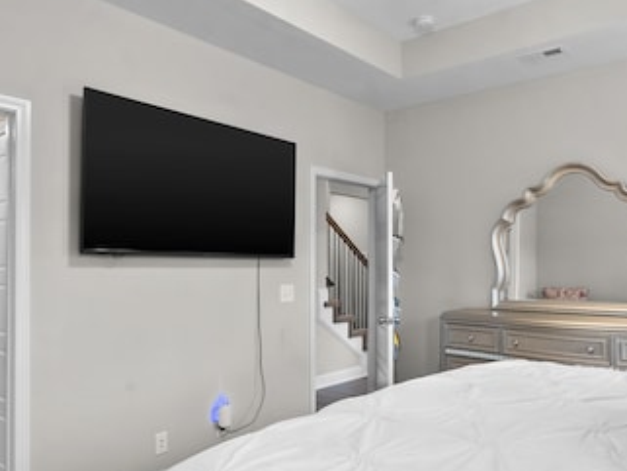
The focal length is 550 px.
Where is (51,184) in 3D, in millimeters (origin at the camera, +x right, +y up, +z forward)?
(-1198, 235, 2801)

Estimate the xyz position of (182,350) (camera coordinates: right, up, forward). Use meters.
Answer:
(-0.71, -0.65, 3.23)

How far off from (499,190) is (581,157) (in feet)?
2.03

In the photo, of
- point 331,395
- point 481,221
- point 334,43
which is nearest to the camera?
point 334,43

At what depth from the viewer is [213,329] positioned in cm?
339

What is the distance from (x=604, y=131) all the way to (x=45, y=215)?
10.6 ft

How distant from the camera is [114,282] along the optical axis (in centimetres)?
298

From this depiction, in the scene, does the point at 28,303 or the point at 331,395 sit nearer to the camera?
the point at 28,303

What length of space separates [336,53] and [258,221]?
114 cm

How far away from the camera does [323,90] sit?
4117mm

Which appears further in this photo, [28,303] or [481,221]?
[481,221]

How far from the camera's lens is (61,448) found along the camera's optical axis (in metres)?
2.77

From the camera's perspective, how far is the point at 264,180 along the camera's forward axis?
11.8 feet

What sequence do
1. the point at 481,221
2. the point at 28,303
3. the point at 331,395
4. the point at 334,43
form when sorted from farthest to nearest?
the point at 331,395 > the point at 481,221 > the point at 334,43 > the point at 28,303

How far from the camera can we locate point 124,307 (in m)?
3.00

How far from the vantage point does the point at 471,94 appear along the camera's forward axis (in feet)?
13.4

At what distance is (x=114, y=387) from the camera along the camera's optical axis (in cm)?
295

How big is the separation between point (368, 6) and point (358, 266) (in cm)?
381

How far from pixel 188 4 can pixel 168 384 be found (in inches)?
78.8

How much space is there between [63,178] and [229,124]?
1038 millimetres

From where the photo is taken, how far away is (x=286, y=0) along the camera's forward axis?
9.98ft

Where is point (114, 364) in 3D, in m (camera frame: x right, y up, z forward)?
(-0.98, -0.65, 2.96)
